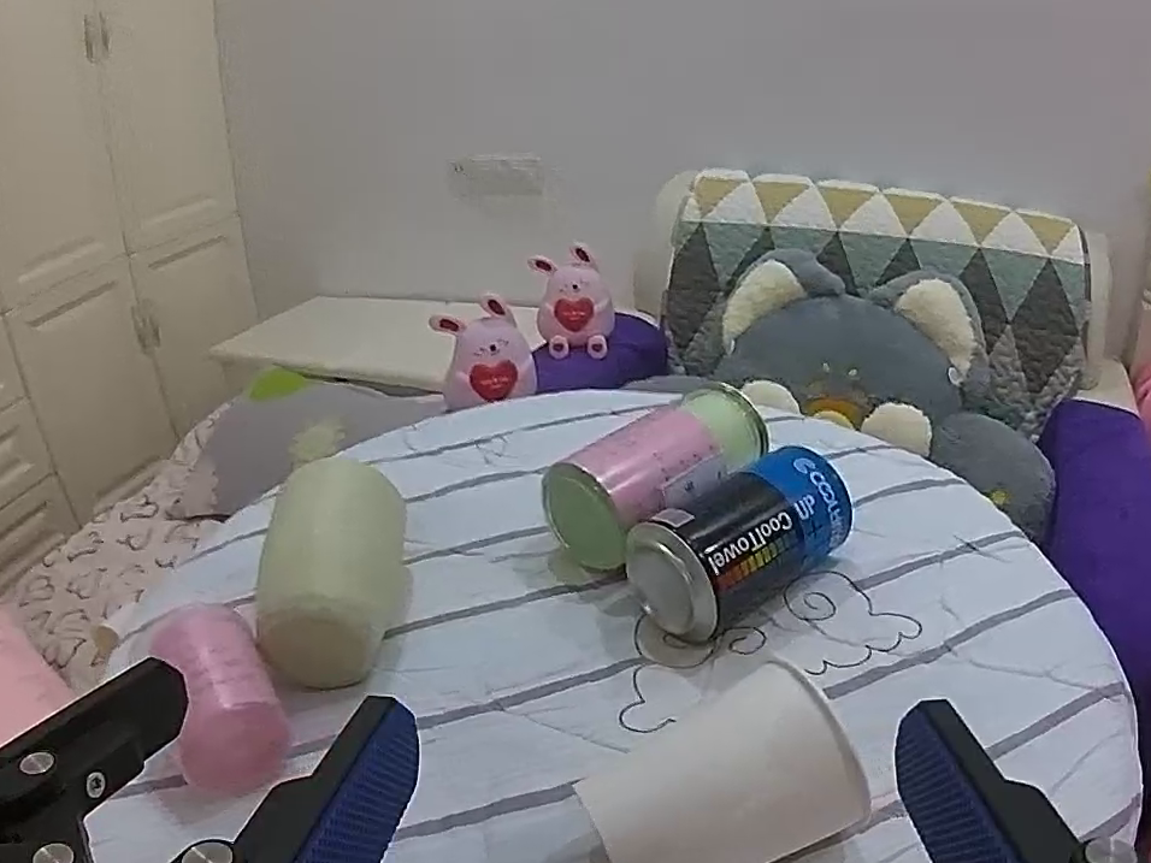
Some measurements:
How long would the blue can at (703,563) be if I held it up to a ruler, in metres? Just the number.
0.122
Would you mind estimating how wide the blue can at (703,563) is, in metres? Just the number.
0.058
